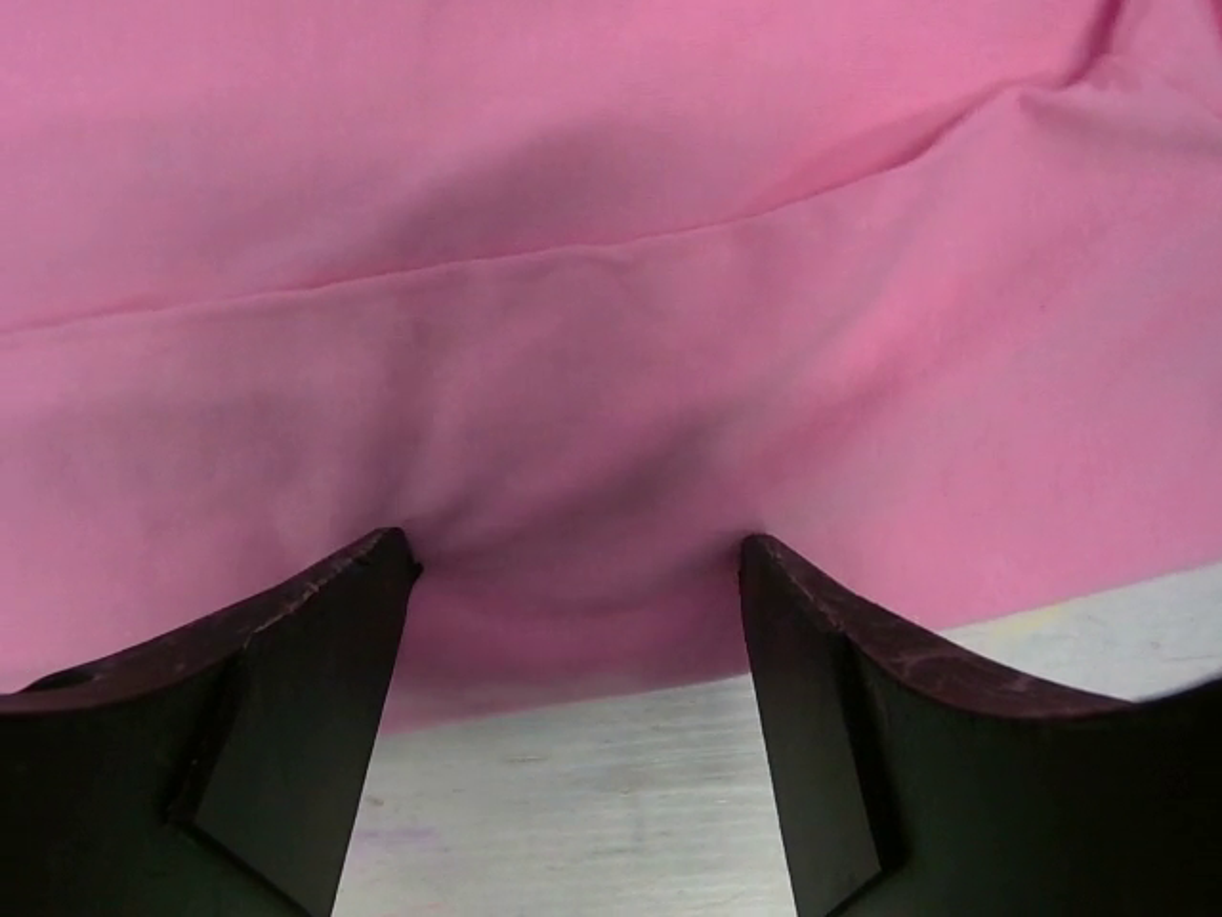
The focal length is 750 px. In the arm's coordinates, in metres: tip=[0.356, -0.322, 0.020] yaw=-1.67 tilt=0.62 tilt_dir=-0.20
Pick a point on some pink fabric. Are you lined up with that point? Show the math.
Pink fabric: pixel (583, 295)
Going straight down, the gripper lands at: (569, 544)
Offset right in the picture ~ 0.003 m
Offset up in the picture ~ 0.050 m
Picture right, in the arm's axes = (cos(yaw), sin(yaw)) = (cos(-1.67), sin(-1.67)) = (-0.099, -0.995)
Picture up, in the arm's axes = (-sin(yaw), cos(yaw)) = (0.995, -0.099)
Move = offset right * picture right + offset up * picture up = 0.003 * (-0.099, -0.995) + 0.050 * (0.995, -0.099) = (0.049, -0.008) m
Goal = tip + move = (0.356, -0.322) + (0.049, -0.008) = (0.405, -0.330) m
Distance to move = sqrt(0.049**2 + (-0.008)**2) = 0.050 m
Lined up (within 0.02 m)? 0.050 >= 0.02, so no
